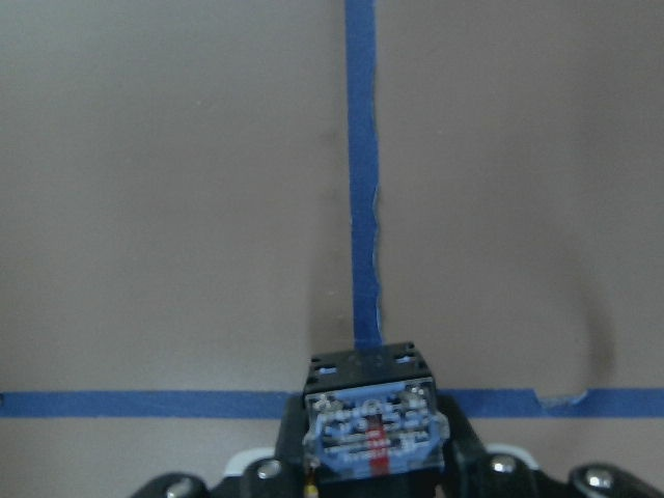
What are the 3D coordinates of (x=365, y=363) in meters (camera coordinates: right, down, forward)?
(0.009, 0.033, 0.141)

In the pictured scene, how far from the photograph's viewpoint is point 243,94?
0.16m

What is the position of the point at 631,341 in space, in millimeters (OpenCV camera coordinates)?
(95, 29, 153)

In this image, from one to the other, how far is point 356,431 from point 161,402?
0.269 feet

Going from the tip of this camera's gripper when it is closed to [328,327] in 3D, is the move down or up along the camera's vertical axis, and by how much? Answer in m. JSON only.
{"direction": "up", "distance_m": 0.032}

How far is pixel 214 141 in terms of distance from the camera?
0.543 feet

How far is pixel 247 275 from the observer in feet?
0.55

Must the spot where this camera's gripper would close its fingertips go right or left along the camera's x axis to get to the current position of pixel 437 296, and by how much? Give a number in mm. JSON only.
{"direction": "right", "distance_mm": 22}

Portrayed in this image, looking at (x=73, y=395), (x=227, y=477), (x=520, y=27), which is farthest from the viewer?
(x=73, y=395)

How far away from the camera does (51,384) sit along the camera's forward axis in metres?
0.18

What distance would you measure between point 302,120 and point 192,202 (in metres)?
0.05

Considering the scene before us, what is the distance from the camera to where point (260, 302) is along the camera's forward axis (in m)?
0.17

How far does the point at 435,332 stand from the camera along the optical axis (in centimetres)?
16.0

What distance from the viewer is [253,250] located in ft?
0.54

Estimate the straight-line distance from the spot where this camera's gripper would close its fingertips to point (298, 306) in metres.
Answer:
0.05

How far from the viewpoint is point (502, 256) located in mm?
157

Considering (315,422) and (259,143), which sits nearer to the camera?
(315,422)

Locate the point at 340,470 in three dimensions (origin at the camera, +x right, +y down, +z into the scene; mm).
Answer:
(2, 57, 124)

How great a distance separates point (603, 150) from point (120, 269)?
167mm

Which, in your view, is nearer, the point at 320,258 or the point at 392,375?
the point at 392,375

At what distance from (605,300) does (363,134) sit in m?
0.10

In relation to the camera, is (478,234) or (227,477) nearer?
(227,477)

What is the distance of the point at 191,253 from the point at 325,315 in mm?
51

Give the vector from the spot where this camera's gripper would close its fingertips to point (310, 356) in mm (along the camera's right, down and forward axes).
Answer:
(-20, -22, 5)

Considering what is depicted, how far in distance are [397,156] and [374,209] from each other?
0.02 m

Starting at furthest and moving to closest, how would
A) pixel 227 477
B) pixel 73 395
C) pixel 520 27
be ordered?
pixel 73 395 > pixel 520 27 > pixel 227 477

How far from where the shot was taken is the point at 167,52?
16.6cm
